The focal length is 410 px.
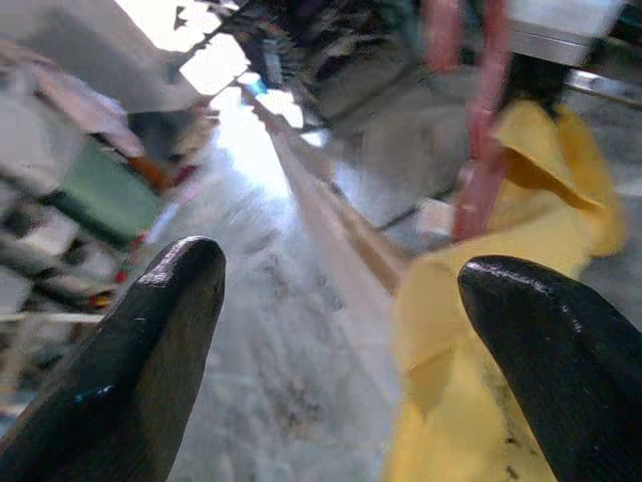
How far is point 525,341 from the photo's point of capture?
7.9 centimetres

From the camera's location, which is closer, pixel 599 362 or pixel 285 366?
pixel 599 362

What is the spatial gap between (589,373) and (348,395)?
1.030 metres

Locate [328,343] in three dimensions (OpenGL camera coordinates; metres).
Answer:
(0.010, -0.293, -1.144)

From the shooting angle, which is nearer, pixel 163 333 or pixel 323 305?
pixel 163 333

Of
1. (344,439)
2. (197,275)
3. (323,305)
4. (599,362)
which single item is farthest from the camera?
(323,305)

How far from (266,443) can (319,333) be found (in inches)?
12.54

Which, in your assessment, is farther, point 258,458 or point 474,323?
point 258,458

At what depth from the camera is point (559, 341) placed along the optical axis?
0.225 feet

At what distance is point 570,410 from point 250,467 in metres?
1.169

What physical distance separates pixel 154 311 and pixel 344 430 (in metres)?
1.021

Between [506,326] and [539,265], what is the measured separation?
1.4 cm

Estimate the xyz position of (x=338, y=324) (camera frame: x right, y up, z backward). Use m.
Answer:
(0.038, -0.242, -1.160)

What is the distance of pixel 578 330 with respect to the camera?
64mm

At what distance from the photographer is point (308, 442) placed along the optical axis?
1014 mm

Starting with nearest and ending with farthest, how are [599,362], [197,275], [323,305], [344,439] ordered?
1. [599,362]
2. [197,275]
3. [344,439]
4. [323,305]

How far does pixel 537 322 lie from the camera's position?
2.93 inches

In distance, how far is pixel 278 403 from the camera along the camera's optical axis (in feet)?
3.690

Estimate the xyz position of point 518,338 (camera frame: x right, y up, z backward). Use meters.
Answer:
(0.039, -0.020, -0.081)

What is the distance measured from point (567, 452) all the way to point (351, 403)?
1012 mm

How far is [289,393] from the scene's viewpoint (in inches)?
44.22

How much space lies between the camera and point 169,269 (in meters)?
0.080

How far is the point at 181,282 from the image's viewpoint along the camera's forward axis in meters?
0.076
